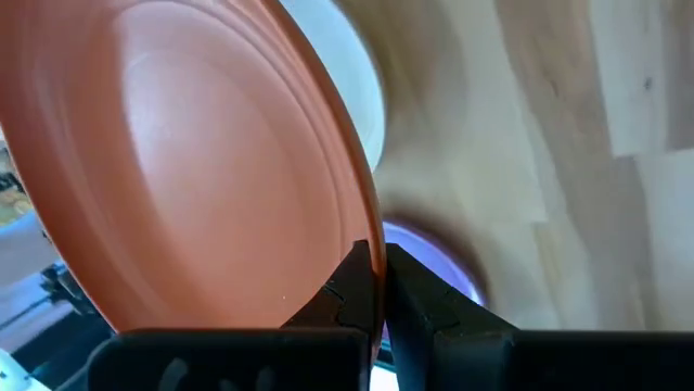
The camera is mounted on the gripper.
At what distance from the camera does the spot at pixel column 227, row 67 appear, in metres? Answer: 0.128
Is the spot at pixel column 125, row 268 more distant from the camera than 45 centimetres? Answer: No
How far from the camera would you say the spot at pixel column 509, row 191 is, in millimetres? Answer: 260
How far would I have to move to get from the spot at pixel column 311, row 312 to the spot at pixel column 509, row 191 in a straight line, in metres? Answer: 0.234
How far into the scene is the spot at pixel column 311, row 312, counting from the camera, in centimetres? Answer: 6.4
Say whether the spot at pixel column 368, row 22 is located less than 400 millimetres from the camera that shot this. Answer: Yes
